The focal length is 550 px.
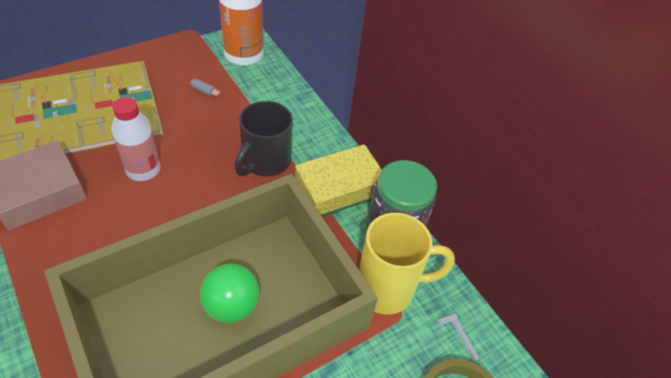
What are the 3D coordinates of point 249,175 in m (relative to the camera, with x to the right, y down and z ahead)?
(-0.123, -0.020, 0.794)

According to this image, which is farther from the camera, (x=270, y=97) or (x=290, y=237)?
(x=270, y=97)

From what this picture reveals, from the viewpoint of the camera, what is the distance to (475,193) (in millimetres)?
1070

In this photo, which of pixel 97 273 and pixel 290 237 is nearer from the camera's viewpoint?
pixel 97 273

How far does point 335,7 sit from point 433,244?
1.957 meters

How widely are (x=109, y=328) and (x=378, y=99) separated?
0.809 m

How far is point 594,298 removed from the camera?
2.930 feet

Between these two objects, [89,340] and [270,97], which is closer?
[89,340]

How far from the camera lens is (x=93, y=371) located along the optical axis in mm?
549

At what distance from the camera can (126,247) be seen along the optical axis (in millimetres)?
617

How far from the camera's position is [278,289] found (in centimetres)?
68.0

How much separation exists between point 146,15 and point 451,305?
6.843ft

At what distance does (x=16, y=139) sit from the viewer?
78.8 cm

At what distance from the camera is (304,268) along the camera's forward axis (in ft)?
2.300

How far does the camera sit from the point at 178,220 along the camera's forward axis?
0.645 m

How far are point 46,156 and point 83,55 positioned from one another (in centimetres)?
159.1

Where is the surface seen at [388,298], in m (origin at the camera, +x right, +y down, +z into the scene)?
(0.062, 0.128, 0.643)
